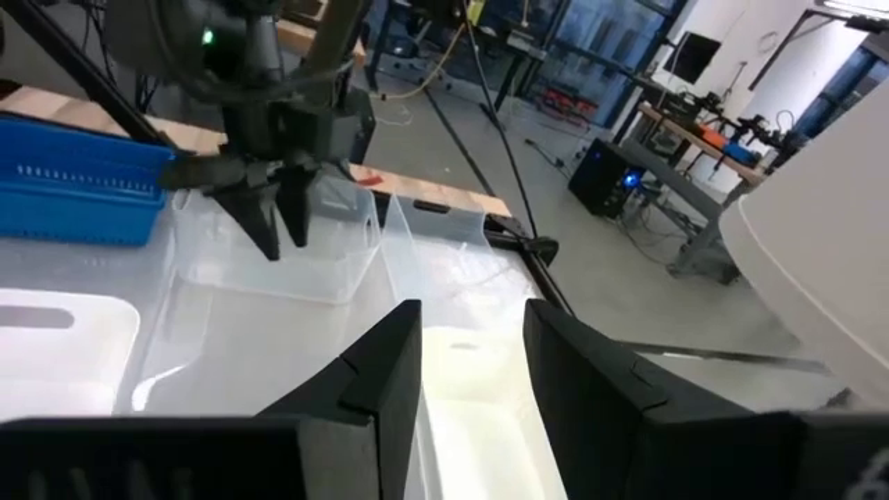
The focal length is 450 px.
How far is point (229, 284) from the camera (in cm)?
45.7
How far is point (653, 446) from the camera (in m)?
0.056
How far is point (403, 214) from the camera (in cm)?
67.5
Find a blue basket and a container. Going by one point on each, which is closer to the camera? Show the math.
Blue basket: pixel (81, 195), depth ≈ 38.8 cm
Container: pixel (316, 272), depth ≈ 52.1 cm
Depths: 38.8 < 52.1
Closer to the camera: blue basket
